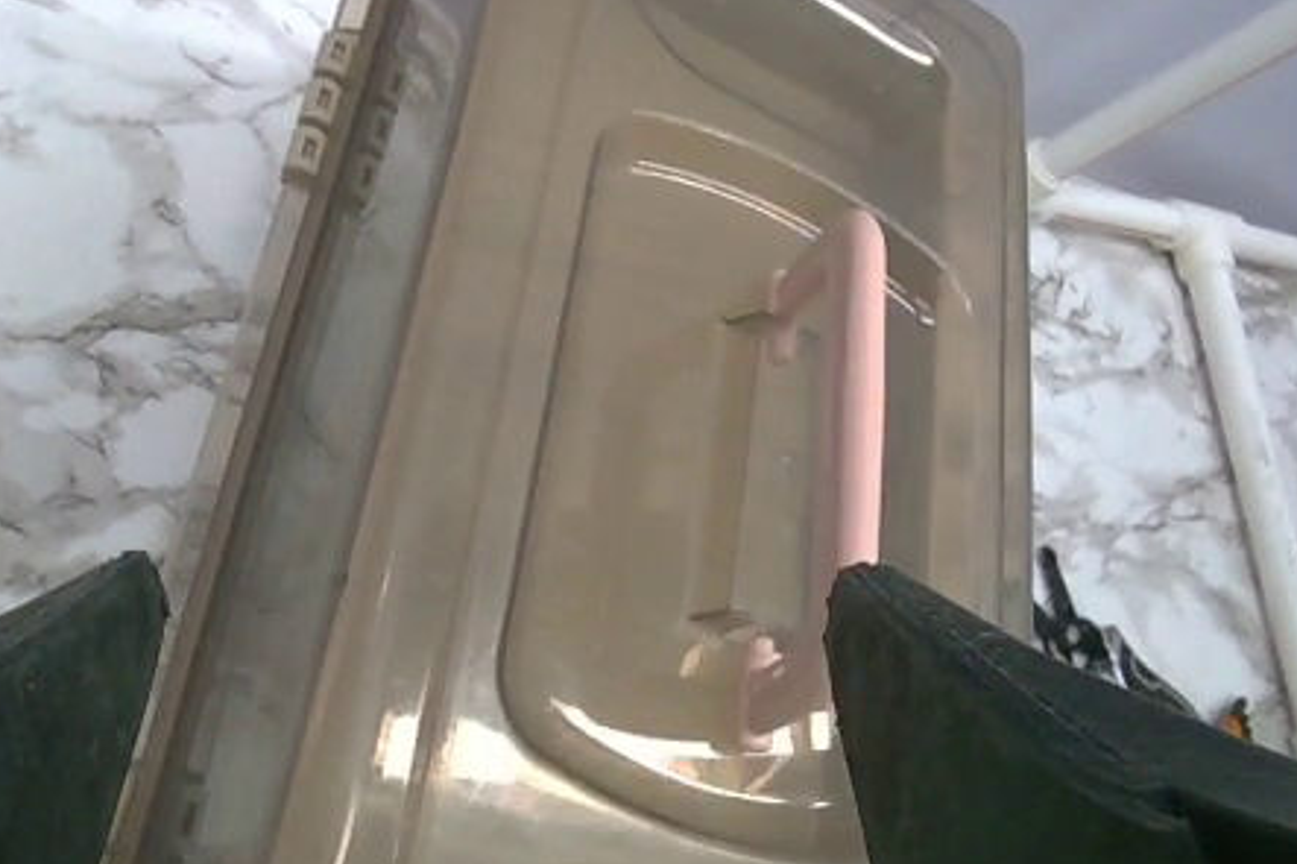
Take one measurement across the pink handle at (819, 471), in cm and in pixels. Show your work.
Physical size ≈ 11.0 cm
Opposite edges: (805, 713), (835, 222)
Size in the image = √((835 − 805)² + (713 − 222)²) = 492 px
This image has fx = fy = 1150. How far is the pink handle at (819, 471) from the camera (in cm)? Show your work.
Depth = focal length × physical size / size in the image = 1150 × 11.0 / 492 = 25.7 cm
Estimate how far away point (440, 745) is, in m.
0.218
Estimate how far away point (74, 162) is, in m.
0.439
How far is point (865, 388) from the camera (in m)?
0.235
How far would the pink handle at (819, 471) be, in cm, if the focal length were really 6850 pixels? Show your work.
Depth = focal length × physical size / size in the image = 6850 × 11.0 / 492 = 153.2 cm
